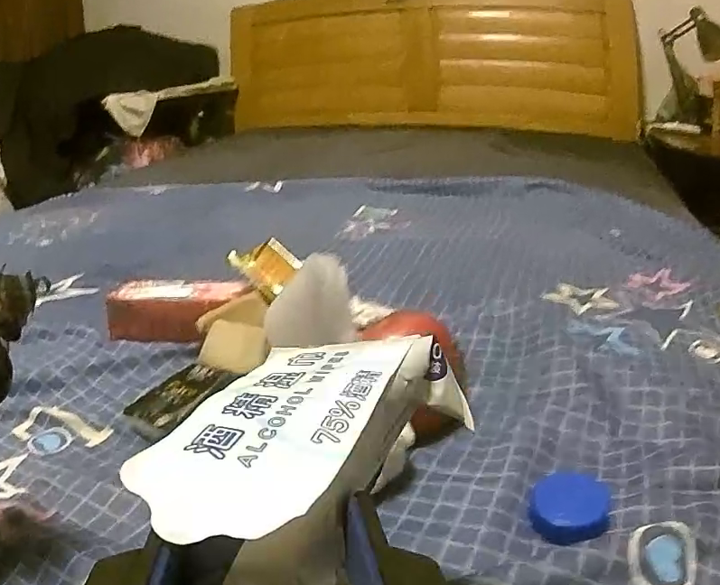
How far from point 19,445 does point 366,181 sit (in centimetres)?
84.6

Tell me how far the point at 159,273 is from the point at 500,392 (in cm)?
43.4

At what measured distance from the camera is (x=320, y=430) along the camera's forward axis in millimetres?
120

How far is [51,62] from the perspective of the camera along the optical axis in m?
1.806

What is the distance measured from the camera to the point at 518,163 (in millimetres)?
1265

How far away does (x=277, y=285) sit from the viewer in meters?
0.411

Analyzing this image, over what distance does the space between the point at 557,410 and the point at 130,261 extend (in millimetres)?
562

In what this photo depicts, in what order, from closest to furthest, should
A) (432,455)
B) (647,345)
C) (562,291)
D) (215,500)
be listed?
1. (215,500)
2. (432,455)
3. (647,345)
4. (562,291)

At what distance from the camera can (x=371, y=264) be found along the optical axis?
613 mm

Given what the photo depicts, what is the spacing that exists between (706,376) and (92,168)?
1846mm

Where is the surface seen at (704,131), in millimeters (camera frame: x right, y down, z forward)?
(1092, -531, 1452)

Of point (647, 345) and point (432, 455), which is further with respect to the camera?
point (647, 345)

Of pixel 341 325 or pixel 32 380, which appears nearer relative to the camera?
pixel 341 325

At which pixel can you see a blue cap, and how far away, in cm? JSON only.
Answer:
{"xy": [570, 506], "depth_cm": 23.0}

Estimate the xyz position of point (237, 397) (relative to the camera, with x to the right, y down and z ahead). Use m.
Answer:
(-0.030, 0.026, 0.133)

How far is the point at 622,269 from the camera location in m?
0.562

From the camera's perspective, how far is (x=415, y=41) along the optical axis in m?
1.846

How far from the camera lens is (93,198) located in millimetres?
1157
